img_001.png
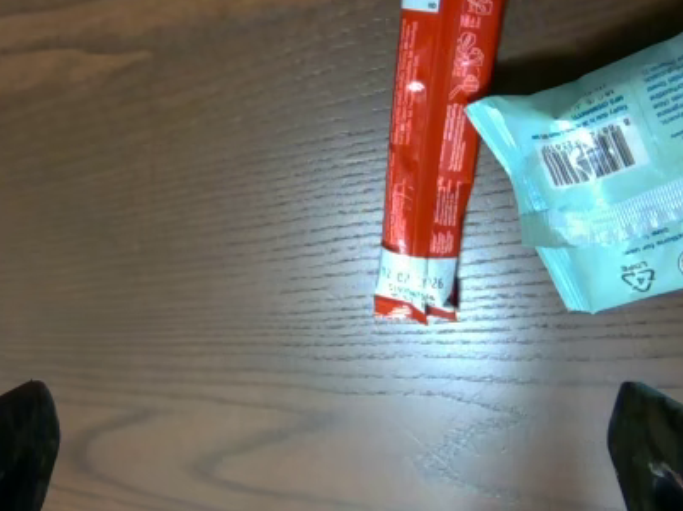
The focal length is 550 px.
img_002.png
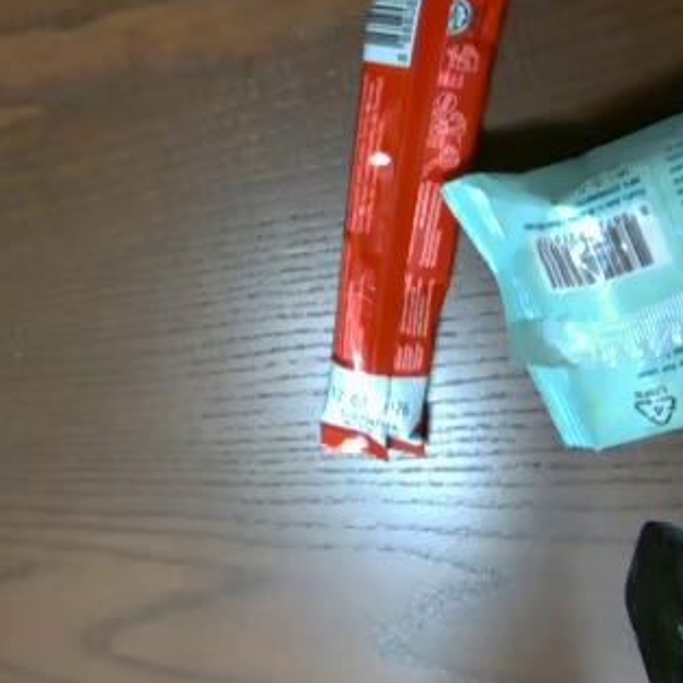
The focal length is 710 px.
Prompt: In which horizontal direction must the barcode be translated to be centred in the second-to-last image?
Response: left

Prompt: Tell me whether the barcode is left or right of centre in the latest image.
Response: right

